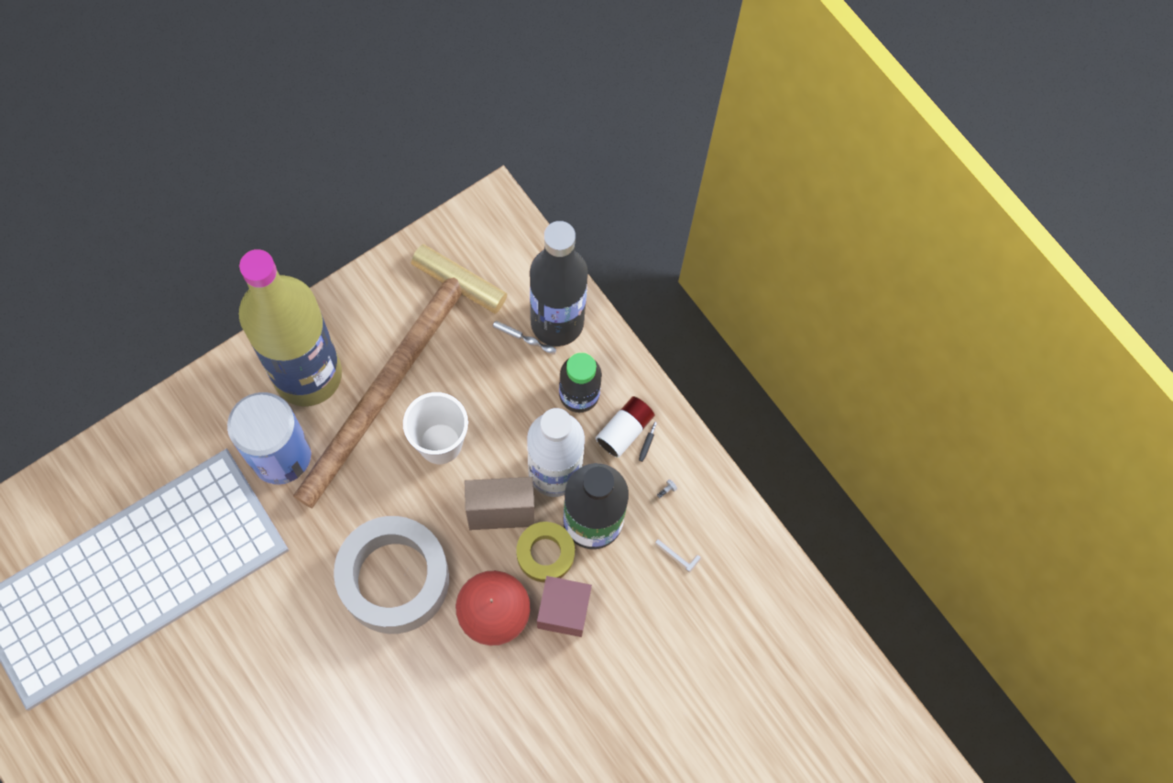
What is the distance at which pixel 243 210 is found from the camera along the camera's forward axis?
2.62 m

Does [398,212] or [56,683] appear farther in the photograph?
[398,212]

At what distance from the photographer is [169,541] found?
153.3cm

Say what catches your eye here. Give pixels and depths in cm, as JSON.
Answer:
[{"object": "battery", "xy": [625, 426], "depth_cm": 157.0}]

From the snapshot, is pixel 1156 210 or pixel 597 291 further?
pixel 1156 210

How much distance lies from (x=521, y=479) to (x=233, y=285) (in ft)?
4.09

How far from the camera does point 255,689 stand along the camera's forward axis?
1.50 m

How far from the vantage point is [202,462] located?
61.62 inches

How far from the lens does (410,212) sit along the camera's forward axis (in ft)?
8.62

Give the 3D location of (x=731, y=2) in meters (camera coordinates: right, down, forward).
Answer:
(0.274, -0.734, 2.782)

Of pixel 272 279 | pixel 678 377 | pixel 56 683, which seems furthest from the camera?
pixel 678 377

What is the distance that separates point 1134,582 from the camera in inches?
69.93

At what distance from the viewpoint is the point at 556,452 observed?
1444 mm

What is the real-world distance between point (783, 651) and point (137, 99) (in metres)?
1.73

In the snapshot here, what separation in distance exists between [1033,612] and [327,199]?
4.545 feet

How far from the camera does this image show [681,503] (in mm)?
1579

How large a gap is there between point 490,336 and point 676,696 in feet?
1.44

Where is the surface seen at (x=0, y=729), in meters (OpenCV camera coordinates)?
(-0.590, 0.340, 1.486)
